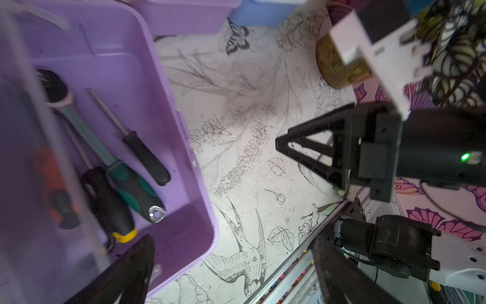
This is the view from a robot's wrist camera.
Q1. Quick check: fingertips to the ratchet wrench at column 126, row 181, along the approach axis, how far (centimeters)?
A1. Estimated 10.2 centimeters.

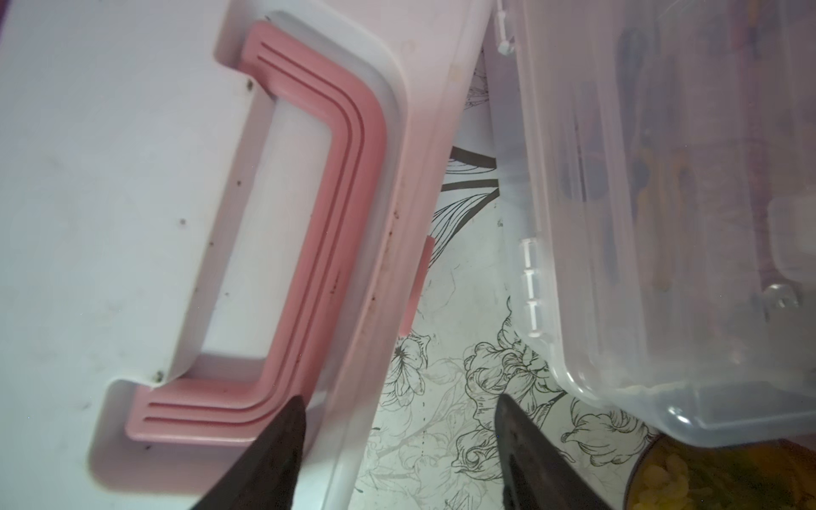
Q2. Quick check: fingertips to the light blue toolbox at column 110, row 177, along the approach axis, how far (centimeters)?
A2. Estimated 2.0 centimeters.

